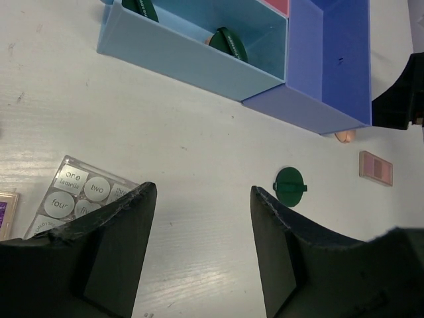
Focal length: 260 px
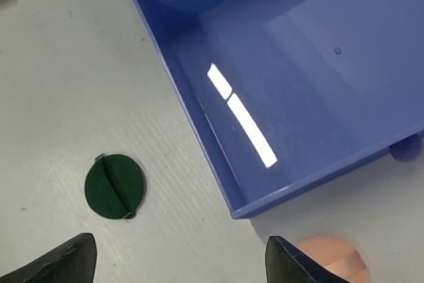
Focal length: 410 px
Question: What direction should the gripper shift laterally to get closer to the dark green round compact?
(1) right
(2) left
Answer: 2

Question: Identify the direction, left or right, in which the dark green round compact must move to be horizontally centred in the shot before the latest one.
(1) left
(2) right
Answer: 1

